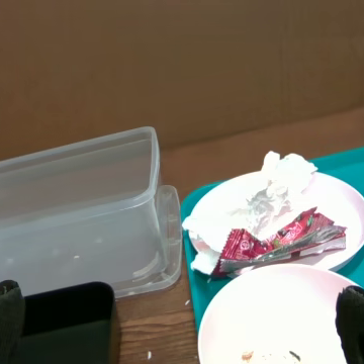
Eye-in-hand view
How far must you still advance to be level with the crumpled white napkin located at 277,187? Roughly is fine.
~10in
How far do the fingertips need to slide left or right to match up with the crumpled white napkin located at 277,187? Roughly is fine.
right 4in
